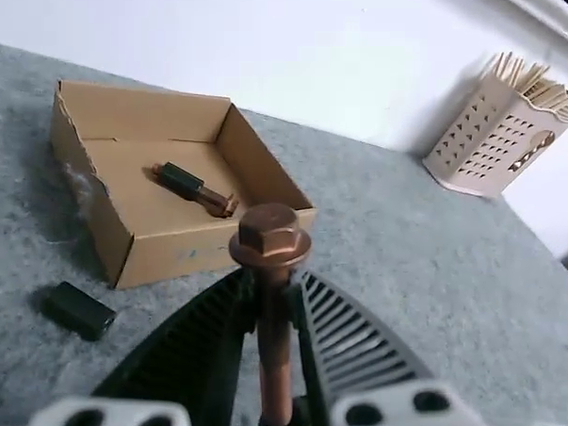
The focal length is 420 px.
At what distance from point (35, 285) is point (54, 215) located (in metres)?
0.06

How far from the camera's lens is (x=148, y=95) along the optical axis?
0.35m

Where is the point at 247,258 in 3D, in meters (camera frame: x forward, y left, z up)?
(0.106, 0.009, -0.011)

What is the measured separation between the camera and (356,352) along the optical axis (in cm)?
8.9

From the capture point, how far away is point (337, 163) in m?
0.55

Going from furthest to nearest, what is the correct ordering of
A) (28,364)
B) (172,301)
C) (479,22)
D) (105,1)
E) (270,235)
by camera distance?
(479,22), (105,1), (172,301), (28,364), (270,235)

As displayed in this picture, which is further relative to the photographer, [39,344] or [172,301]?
[172,301]

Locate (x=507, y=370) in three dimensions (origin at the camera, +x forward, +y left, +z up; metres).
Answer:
(0.388, -0.202, -0.143)

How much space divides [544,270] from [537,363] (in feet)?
0.77

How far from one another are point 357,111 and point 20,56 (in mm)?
395

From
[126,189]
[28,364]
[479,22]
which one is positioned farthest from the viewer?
[479,22]

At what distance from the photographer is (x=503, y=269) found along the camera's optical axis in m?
0.55

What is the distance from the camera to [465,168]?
2.117ft

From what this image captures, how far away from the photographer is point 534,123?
0.62 m

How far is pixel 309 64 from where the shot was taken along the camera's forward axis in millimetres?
509

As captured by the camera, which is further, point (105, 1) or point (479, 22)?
point (479, 22)

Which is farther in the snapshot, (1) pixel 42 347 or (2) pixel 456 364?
(2) pixel 456 364

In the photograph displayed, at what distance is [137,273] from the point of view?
258mm

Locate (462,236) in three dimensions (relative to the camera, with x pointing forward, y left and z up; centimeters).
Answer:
(56.2, -23.4, -3.0)

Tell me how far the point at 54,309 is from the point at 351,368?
197 millimetres

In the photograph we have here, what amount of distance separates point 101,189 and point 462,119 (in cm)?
56.1

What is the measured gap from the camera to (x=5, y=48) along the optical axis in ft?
1.27

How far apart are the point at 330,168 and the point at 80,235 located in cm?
32.1
